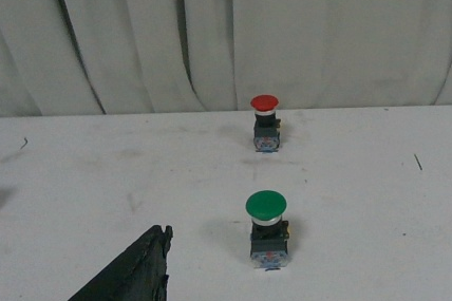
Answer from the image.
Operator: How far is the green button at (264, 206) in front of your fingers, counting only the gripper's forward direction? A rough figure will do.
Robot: about 23 centimetres
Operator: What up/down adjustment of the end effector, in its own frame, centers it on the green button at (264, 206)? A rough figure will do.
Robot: 18 centimetres down
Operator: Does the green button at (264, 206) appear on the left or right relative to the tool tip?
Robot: left
